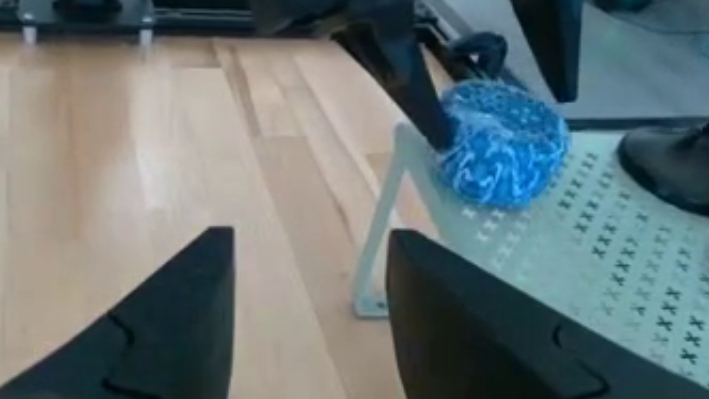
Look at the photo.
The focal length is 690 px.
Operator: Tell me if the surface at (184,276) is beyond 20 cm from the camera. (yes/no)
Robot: no
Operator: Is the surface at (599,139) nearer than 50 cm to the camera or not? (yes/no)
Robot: yes
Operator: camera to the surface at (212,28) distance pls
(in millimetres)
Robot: 670
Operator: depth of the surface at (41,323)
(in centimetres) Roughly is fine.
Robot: 38
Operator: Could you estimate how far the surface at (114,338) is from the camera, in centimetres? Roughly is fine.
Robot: 7
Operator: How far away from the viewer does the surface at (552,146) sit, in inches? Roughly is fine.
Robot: 13
